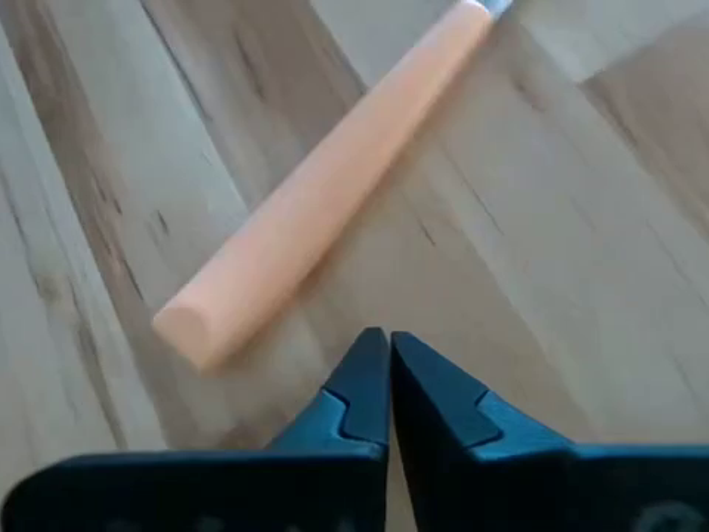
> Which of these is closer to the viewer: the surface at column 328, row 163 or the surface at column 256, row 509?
surface at column 256, row 509
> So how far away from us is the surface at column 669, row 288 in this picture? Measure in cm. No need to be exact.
11
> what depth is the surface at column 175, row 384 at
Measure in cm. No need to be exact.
12
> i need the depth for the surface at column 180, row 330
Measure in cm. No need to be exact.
11
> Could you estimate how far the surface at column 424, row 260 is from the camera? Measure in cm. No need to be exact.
12
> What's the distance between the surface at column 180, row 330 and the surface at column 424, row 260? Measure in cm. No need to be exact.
6
